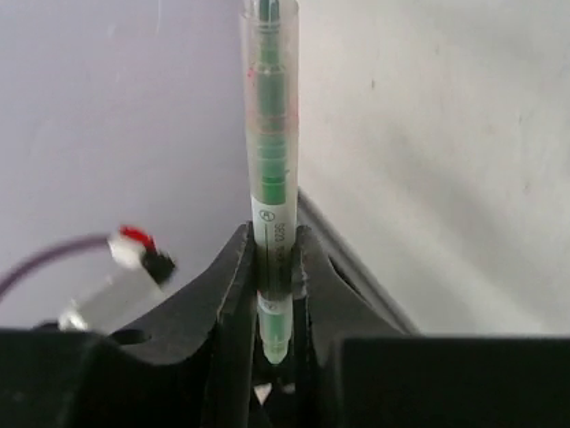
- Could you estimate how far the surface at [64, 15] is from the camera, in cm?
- Roughly 64.2 centimeters from the viewpoint.
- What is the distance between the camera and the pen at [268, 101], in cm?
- About 11.7 centimeters.
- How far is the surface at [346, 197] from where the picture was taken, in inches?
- 23.8 inches from the camera.
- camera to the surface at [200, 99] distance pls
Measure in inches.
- The surface at [200, 99] sits about 30.0 inches away.
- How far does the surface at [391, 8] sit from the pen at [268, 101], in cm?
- approx 36.6 centimeters
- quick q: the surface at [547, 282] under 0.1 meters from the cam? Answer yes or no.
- no
